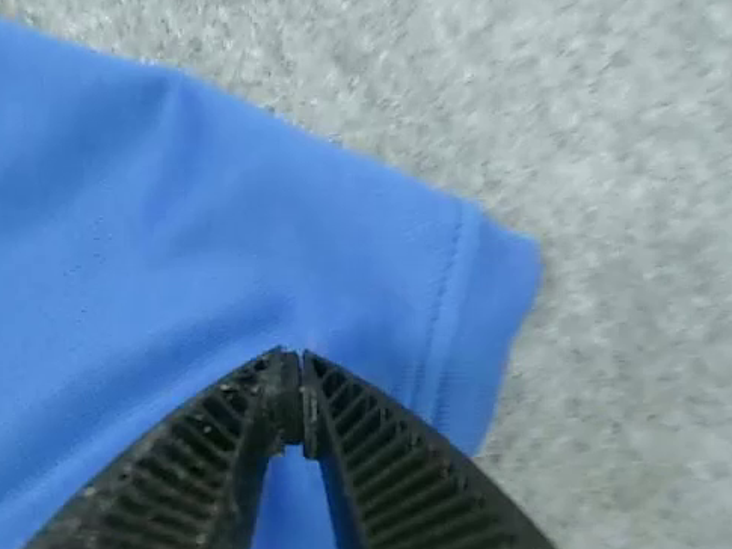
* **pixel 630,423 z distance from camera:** 20.3 cm
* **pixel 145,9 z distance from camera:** 17.7 cm
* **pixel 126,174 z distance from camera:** 16.8 cm
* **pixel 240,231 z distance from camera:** 17.0 cm
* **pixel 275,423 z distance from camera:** 12.4 cm
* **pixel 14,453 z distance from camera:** 15.9 cm
